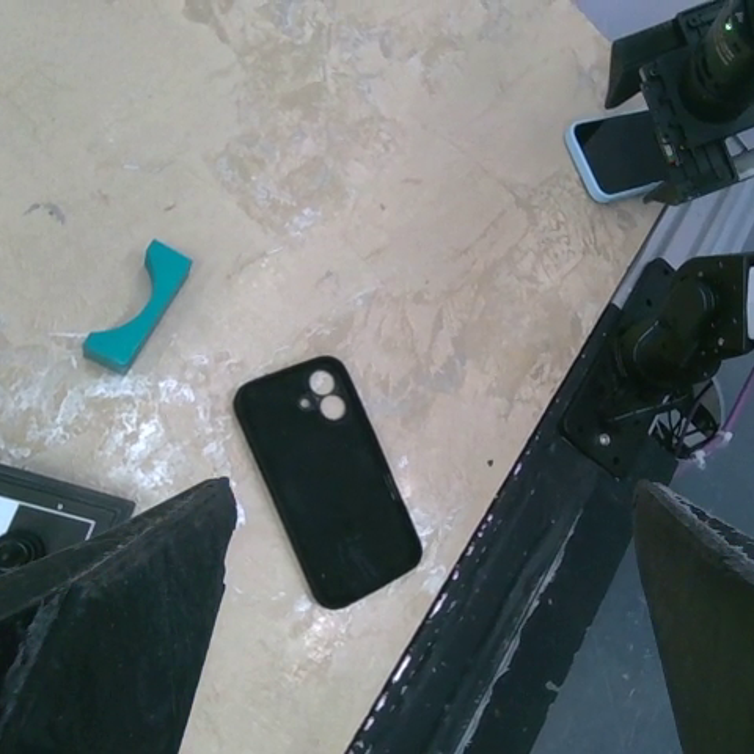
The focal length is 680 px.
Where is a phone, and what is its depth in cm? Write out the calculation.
Position in the image: (299, 409)
Edge pixels: (283, 371), (376, 589)
Span in the image = √((376 - 283)² + (589 - 371)²) = 237 px
Physical span ≈ 15.1 cm
Depth = focal length · physical span / span in the image = 680 · 15.1 / 237 = 43.3 cm
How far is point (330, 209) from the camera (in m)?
0.476
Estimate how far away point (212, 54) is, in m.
0.459
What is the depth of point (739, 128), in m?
0.497
